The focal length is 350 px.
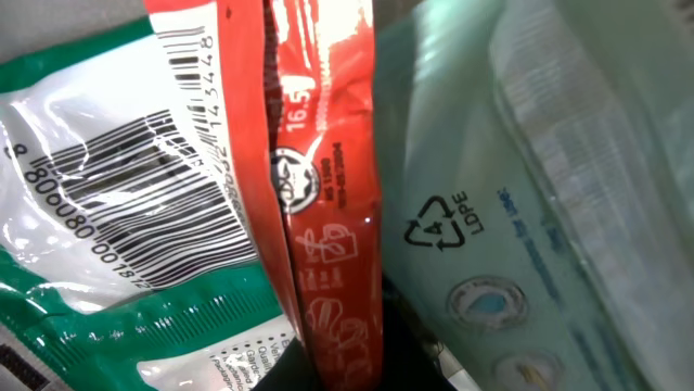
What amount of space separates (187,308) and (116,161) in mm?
42

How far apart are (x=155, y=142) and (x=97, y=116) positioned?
15mm

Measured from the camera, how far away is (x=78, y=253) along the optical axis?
0.089 metres

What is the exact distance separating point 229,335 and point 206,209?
0.121 ft

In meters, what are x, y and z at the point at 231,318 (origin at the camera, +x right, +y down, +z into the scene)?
(-0.032, 0.034, 0.097)

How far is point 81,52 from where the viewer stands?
87mm

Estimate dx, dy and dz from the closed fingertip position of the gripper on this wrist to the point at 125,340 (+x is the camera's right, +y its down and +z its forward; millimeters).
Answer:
(-61, 6, 1)

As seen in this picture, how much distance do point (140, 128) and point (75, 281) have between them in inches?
1.78

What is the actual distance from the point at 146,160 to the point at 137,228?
1.8 cm

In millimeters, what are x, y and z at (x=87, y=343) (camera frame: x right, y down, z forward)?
(-71, 40, 94)

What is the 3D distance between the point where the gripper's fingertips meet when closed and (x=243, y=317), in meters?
0.028

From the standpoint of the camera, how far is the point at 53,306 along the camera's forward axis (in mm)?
93

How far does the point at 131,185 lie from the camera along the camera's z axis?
85 mm

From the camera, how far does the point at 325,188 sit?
0.060 m

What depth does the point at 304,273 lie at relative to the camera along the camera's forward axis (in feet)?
0.207

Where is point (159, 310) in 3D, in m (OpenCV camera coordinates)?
(-0.051, 0.031, 0.095)

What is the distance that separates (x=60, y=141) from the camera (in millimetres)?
83

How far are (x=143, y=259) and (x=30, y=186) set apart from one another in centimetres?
3.0

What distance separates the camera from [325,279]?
0.208ft

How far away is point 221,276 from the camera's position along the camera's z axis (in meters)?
0.095
